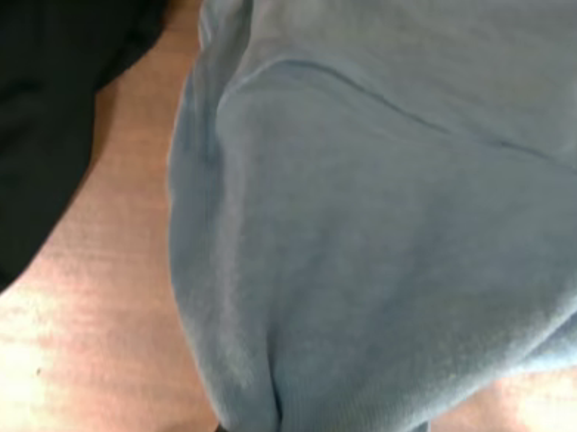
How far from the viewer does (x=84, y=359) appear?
1.134ft

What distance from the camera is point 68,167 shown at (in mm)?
288

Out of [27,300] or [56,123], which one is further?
[27,300]

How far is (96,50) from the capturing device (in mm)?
255

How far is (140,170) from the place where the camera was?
302 mm

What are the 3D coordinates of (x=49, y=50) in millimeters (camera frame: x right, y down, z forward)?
(-125, -86, 250)

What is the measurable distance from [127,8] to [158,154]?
0.280ft

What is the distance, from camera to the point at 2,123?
0.267 m

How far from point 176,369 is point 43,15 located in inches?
9.45

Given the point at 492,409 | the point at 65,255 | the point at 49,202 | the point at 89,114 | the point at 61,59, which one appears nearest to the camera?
the point at 61,59

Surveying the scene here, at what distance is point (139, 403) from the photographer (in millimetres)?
356

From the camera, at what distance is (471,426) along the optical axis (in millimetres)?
350

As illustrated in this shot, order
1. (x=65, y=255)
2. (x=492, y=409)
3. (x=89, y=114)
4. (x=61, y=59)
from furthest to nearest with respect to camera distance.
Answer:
1. (x=492, y=409)
2. (x=65, y=255)
3. (x=89, y=114)
4. (x=61, y=59)

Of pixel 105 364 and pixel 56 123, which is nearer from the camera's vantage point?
pixel 56 123

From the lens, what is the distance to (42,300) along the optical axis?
0.332m

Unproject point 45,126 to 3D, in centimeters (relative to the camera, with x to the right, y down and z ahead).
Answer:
(-13.7, -5.1, 26.9)

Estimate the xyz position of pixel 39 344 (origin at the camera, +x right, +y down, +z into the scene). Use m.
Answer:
(-0.179, 0.093, 0.343)

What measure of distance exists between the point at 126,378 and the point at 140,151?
0.555 feet

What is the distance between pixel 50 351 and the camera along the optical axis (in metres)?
0.345

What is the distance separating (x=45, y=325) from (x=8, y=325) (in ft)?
0.089

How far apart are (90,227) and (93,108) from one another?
81mm

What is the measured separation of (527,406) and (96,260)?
1.055ft

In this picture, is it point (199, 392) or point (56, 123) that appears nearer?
point (56, 123)
